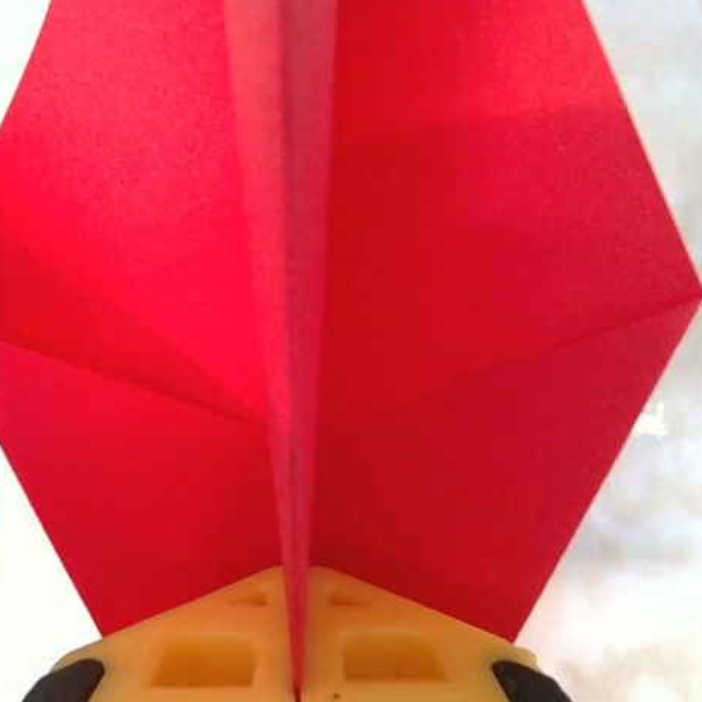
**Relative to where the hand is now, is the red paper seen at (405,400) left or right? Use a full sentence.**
Measured against the claw, the red paper seen at (405,400) lies right.

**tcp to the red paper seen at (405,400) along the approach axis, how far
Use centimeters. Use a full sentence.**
Ignoring sideways offset, the red paper seen at (405,400) is ahead of the fingertips along the approach axis by 1.4 cm.

